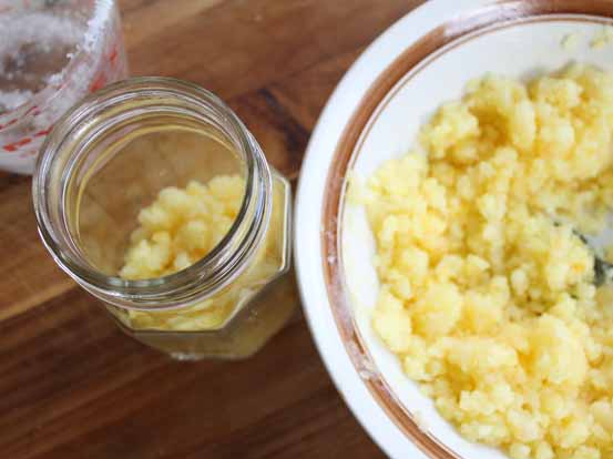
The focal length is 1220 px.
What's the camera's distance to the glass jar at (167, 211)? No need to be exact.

36 centimeters

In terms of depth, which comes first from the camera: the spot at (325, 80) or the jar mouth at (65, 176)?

the jar mouth at (65, 176)

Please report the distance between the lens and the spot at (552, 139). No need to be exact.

36 centimeters

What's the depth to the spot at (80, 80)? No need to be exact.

37 centimeters

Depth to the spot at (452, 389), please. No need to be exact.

35 centimeters

